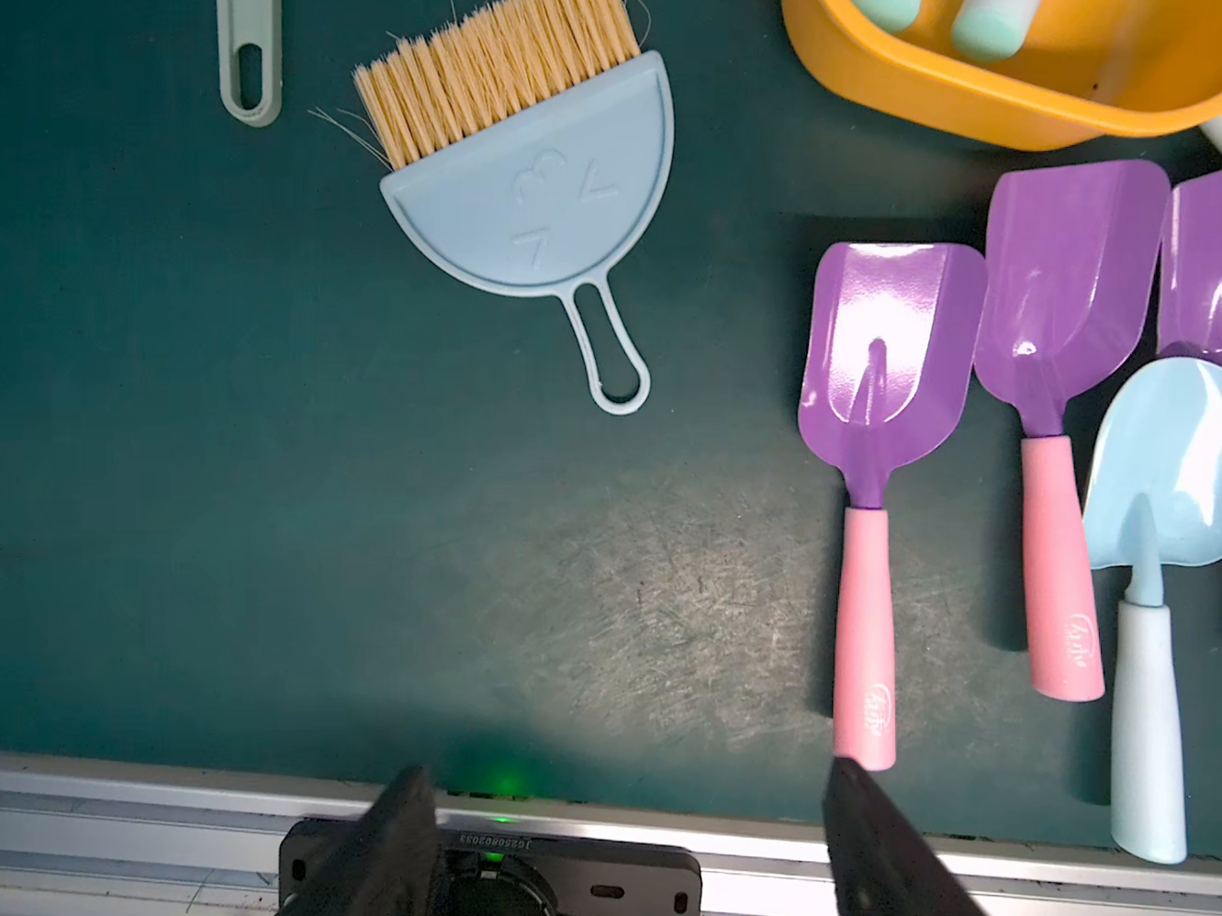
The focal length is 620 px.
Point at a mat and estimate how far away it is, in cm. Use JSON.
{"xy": [235, 539], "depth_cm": 27.6}
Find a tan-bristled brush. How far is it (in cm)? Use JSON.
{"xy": [504, 55], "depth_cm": 24.1}
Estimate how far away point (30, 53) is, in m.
0.25
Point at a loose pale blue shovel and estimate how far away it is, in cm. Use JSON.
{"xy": [1180, 463], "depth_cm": 26.0}
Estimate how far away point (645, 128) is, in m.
0.25
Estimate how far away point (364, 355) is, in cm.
26.4
